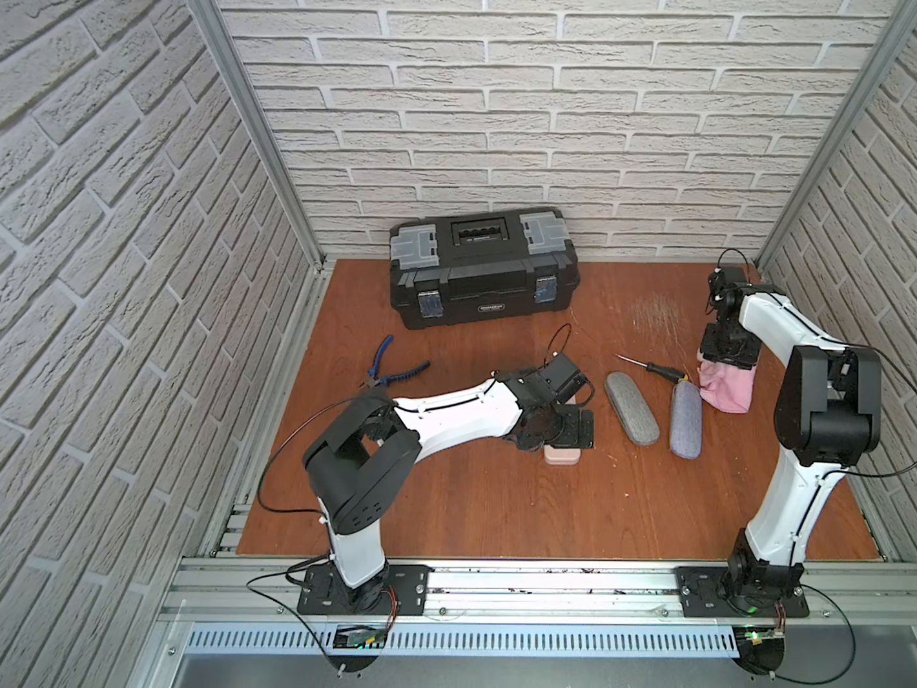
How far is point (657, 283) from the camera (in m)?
1.19
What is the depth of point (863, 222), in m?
0.91
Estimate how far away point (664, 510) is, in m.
0.85
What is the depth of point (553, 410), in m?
0.74
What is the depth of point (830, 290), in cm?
100.9
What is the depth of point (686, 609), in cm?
74.0
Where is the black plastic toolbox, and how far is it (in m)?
(479, 267), 0.974 m
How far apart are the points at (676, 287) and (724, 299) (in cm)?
43.6
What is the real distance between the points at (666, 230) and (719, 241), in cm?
14.8
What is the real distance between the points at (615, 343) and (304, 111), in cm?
82.7
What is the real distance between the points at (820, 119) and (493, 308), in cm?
79.3
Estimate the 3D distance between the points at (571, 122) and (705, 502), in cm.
78.5
